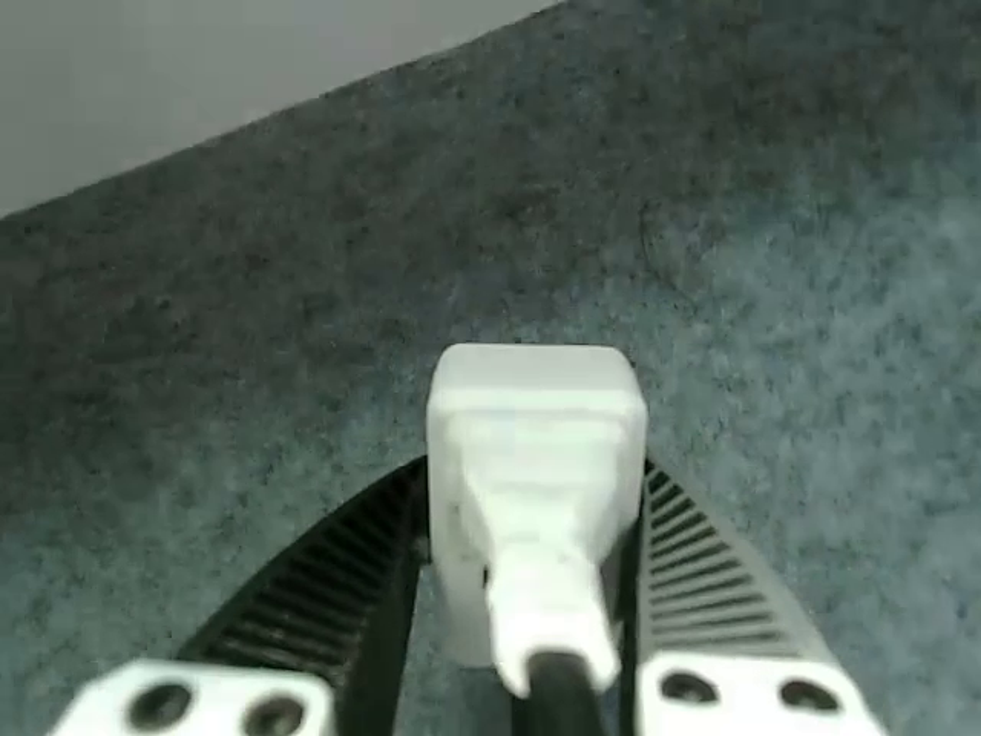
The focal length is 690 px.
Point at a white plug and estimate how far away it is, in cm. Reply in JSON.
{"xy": [537, 428], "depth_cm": 10.4}
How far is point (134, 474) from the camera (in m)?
0.185
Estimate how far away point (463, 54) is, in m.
0.232
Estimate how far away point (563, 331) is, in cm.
18.5
